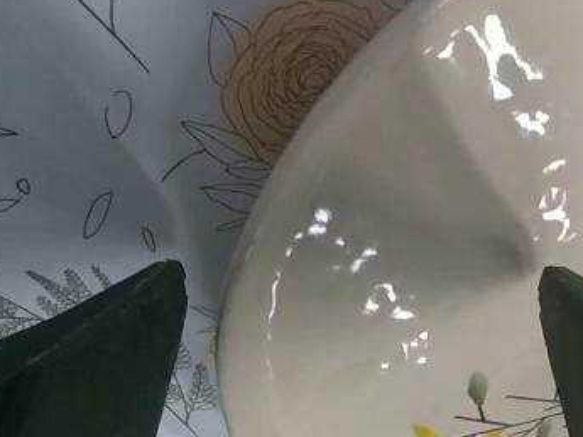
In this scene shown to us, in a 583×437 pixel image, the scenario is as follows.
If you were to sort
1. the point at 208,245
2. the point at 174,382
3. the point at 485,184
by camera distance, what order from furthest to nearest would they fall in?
the point at 174,382, the point at 208,245, the point at 485,184

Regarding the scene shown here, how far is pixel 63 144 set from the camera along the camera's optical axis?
0.141 m

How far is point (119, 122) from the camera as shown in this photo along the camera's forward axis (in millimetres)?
142

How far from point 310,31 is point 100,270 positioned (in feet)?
0.242

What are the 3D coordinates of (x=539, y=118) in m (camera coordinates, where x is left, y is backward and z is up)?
(-0.053, -0.135, 0.021)

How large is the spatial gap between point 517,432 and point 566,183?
8.3cm

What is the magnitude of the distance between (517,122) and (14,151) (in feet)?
0.338

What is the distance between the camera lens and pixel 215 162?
15.5cm

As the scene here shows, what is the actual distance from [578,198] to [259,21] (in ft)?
0.270

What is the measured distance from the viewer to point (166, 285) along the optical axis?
14.2cm

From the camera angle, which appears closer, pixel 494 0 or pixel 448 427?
pixel 494 0

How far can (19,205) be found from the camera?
5.75 inches

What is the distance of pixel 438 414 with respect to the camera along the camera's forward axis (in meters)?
0.175

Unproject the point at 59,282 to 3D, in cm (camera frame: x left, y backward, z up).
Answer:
(5.3, -15.9, -1.5)

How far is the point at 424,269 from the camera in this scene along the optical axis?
0.149 metres

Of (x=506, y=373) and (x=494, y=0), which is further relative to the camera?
(x=506, y=373)

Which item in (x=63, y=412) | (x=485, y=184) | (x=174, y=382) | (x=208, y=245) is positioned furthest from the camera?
(x=174, y=382)

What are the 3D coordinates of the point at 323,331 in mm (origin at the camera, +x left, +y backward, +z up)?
(-7, -151, -25)

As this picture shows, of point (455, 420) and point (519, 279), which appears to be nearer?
point (519, 279)

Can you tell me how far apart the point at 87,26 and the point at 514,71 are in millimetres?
84

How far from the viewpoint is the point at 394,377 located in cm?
16.4

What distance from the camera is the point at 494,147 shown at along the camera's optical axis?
136mm
